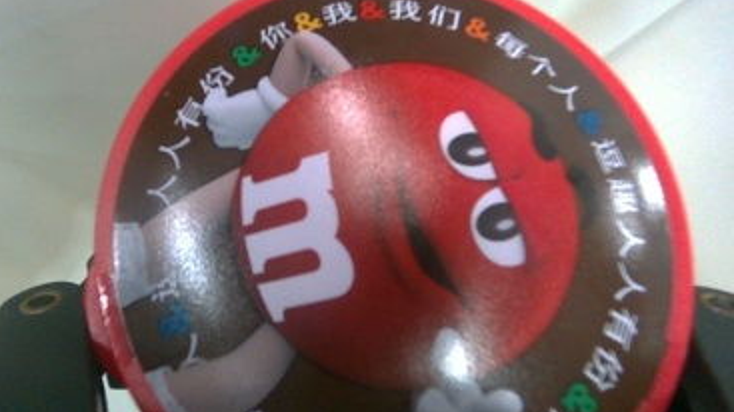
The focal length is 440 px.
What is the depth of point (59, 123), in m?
0.081
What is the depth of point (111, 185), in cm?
4.3
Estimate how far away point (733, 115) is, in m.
0.099
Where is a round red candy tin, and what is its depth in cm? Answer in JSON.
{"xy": [393, 247], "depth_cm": 3.9}
